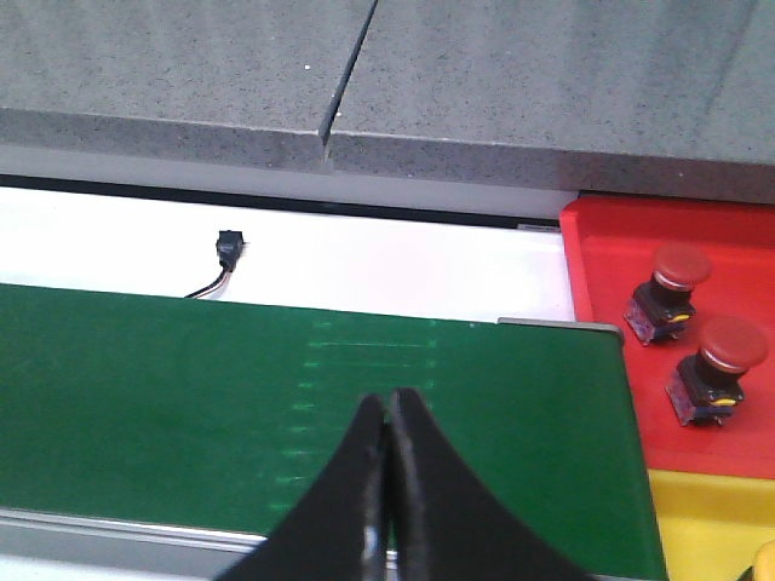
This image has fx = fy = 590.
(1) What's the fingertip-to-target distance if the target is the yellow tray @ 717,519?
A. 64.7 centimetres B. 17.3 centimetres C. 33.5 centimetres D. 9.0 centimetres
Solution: C.
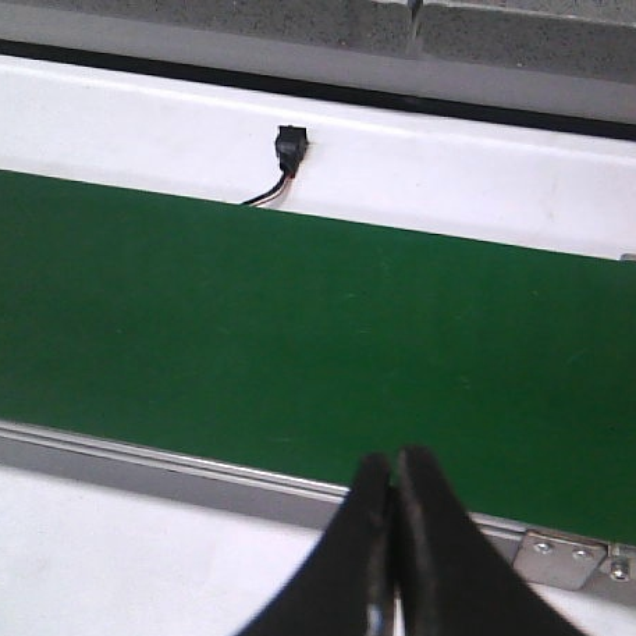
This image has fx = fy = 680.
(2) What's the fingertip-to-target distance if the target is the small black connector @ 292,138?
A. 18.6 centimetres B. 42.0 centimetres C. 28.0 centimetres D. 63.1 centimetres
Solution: B.
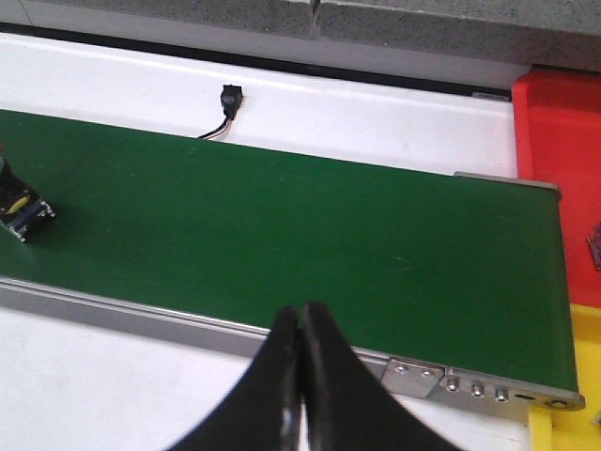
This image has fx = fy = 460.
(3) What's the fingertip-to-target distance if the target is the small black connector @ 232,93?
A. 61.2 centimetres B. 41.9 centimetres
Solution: B.
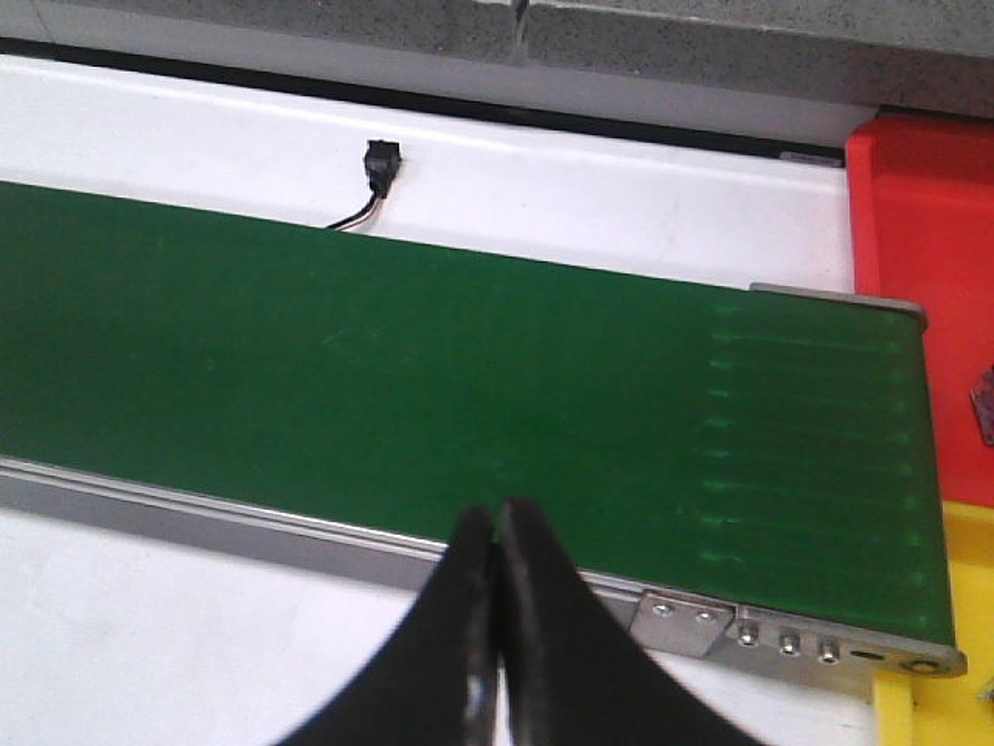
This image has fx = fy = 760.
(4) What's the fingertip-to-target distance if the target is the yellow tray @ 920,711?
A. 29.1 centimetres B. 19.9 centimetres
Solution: A.
